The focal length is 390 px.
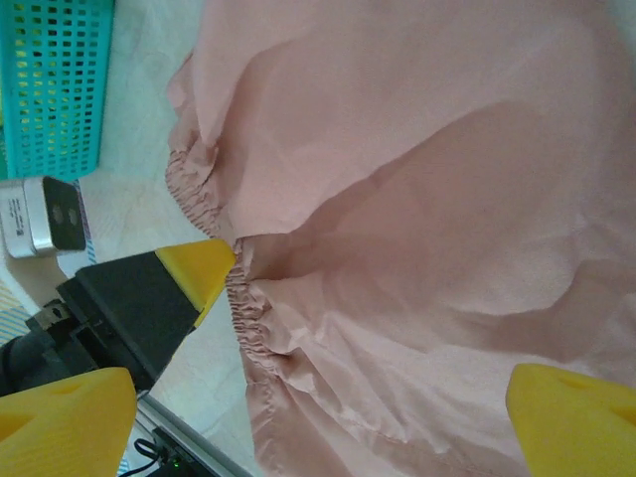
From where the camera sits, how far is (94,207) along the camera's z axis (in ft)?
1.902

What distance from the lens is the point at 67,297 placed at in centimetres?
16.8

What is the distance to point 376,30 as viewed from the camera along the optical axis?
0.180 meters

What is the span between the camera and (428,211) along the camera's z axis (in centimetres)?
19.5

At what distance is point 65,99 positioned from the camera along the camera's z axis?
0.423 metres

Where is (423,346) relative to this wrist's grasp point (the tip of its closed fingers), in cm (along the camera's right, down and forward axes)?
(5.2, 1.7, 9.7)

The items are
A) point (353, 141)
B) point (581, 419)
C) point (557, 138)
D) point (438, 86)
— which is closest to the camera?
point (581, 419)

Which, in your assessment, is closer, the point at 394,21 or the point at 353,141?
the point at 394,21

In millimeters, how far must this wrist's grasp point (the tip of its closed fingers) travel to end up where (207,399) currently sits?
395

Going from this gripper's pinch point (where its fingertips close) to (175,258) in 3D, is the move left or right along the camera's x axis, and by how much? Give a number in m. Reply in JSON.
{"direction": "left", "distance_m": 0.064}

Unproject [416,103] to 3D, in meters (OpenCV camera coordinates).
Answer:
(0.048, -0.063, 0.180)

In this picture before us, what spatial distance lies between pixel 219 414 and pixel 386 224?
32.8cm

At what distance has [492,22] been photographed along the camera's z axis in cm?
15.5

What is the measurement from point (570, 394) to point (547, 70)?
12.8cm

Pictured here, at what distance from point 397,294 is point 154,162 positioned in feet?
1.033

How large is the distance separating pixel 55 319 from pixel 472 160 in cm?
20.6

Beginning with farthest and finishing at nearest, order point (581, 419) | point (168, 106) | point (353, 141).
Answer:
point (168, 106)
point (353, 141)
point (581, 419)

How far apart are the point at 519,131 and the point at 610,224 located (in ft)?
0.163

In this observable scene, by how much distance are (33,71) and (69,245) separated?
259 millimetres

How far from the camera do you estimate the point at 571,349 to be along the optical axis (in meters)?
0.160

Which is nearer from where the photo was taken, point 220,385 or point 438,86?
point 438,86

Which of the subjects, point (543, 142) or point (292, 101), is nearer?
point (543, 142)

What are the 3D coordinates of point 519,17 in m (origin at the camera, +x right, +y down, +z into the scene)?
(0.080, -0.086, 0.150)

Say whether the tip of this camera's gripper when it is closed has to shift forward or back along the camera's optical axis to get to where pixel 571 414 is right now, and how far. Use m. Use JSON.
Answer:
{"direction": "back", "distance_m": 0.022}

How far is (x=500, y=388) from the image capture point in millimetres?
174

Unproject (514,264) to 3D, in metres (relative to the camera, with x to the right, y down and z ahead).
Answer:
(0.088, 0.011, 0.171)

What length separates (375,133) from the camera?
195 millimetres
